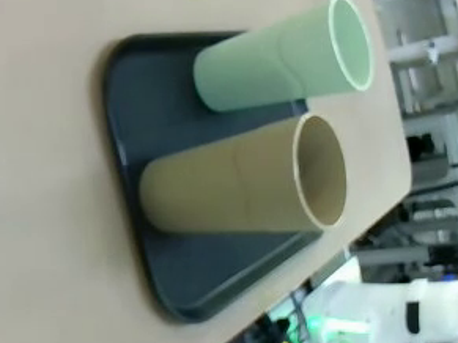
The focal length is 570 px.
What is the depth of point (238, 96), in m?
0.538
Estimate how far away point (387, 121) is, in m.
0.976
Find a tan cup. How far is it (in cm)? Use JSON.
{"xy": [274, 178], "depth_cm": 38.5}
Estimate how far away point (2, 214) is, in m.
0.386
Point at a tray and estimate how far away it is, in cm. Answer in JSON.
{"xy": [156, 112], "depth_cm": 51.5}
